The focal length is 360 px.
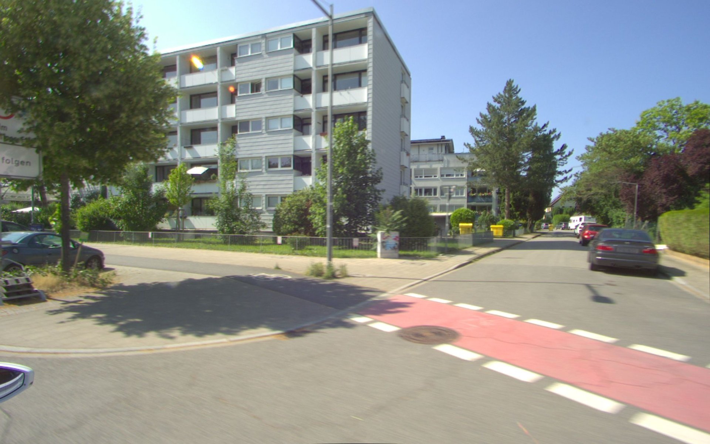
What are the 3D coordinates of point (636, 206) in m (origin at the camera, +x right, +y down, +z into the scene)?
(24.49, -1.90, 31.68)

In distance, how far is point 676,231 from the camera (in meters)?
14.5

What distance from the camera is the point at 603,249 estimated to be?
36.5 ft

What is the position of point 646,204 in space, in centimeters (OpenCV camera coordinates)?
(2525, -203, 3145)

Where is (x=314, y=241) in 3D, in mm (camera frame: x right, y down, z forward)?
(-2394, 708, 21285)

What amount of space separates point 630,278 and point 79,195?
37.8 meters

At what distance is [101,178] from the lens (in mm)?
9592

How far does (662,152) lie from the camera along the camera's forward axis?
1384 inches

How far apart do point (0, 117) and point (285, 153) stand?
60.7 feet

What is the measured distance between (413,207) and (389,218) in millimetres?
2600

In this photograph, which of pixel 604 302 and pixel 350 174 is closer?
pixel 604 302

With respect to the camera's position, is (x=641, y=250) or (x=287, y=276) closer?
(x=287, y=276)

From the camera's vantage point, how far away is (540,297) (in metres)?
7.25

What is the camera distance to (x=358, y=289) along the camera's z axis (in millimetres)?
8220

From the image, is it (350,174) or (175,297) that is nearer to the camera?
(175,297)

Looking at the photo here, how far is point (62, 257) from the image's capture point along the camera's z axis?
8.34 meters

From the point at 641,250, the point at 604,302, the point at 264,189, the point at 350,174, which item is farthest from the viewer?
the point at 264,189

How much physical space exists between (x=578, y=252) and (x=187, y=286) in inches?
738

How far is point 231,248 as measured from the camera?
17.8 m

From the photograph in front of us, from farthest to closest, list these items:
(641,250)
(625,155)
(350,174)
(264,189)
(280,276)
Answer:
(625,155) > (264,189) > (350,174) > (641,250) > (280,276)

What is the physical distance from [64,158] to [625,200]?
129 ft

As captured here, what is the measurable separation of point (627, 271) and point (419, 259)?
22.4 feet

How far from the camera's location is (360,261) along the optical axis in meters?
13.1
